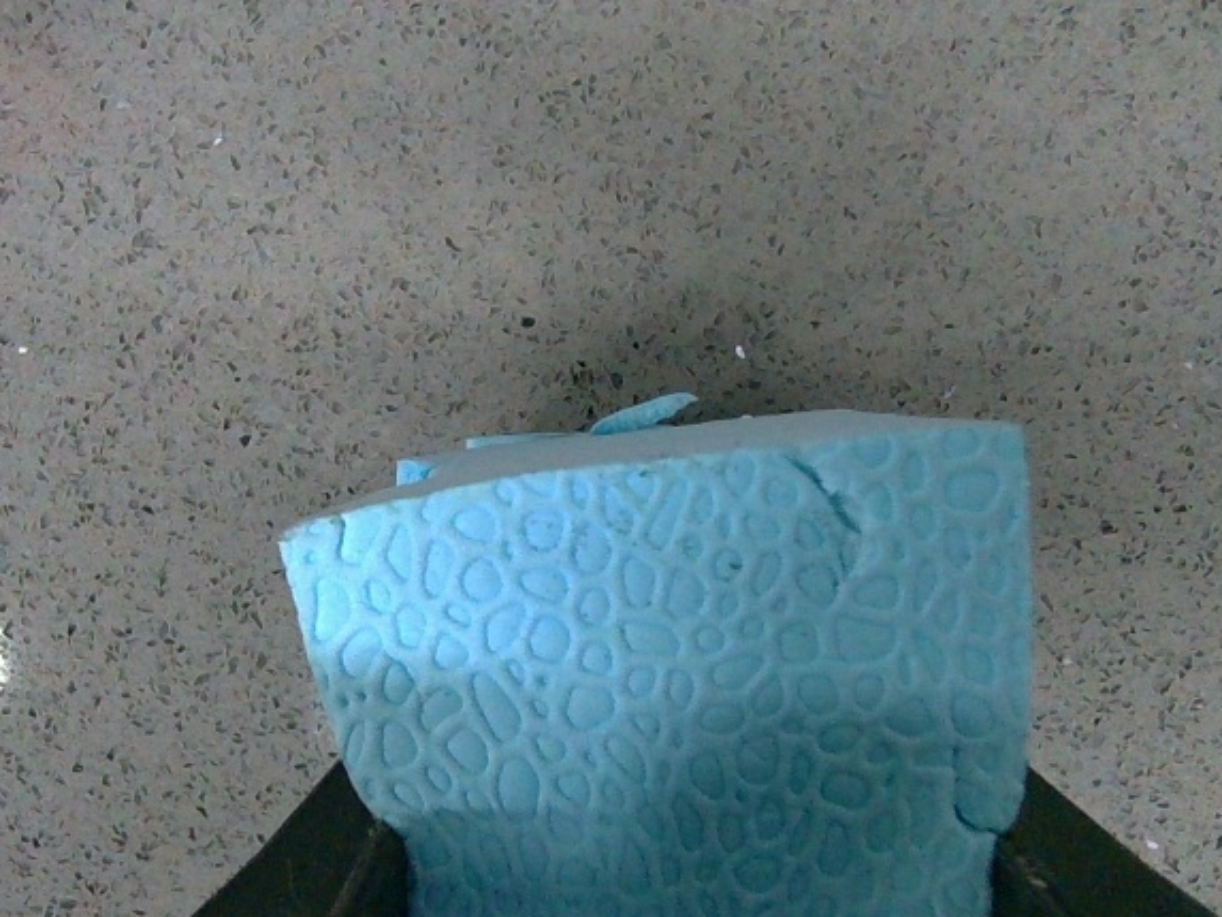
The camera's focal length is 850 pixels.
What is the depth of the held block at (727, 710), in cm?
7.0
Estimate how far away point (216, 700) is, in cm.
19.8
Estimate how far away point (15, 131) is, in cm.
19.4
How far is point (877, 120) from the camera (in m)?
0.193
